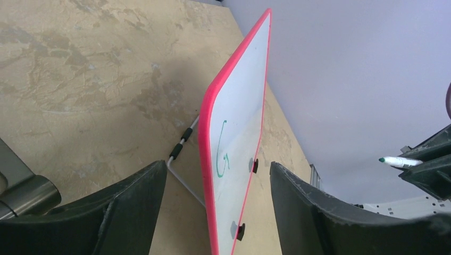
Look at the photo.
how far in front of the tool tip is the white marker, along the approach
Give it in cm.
4.9cm
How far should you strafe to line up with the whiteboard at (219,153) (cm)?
right: 0.1cm
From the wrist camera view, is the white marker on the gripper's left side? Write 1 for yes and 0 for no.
0
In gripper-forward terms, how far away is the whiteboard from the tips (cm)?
2.0cm
